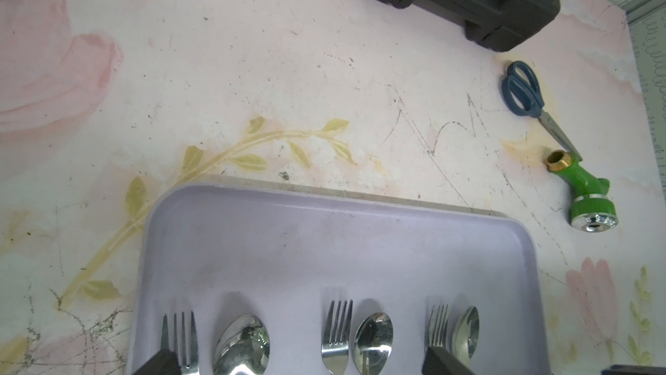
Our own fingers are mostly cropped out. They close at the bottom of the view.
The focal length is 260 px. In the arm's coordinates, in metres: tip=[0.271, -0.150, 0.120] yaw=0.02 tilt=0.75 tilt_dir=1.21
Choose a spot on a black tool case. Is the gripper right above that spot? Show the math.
Black tool case: at (496, 15)
Where the gripper would land: (261, 326)
Error right in the image ≈ 0.238 m
Error up in the image ≈ 0.287 m
Image right, in the arm's axes = (cos(yaw), sin(yaw)) = (cos(0.02), sin(0.02)) = (1.000, 0.020)
Image up, in the arm's axes = (-sin(yaw), cos(yaw)) = (-0.020, 1.000)
Move = error right * image right + error up * image up = 0.238 * (1.000, 0.020) + 0.287 * (-0.020, 1.000) = (0.232, 0.292) m
Goal = tip + move = (0.271, -0.150) + (0.232, 0.292) = (0.503, 0.142) m
Length of the move = sqrt(0.232^2 + 0.292^2) = 0.373 m
Lined up (within 0.02 m)? 0.373 >= 0.02, so no
